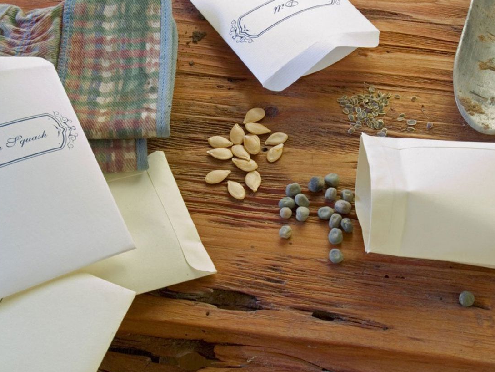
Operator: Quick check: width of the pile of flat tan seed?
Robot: 5.0 cm
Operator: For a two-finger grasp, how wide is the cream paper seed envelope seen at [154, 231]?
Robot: 7.2 cm
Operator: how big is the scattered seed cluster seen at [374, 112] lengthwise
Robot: 5.7 cm
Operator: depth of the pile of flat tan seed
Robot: 47.0 cm
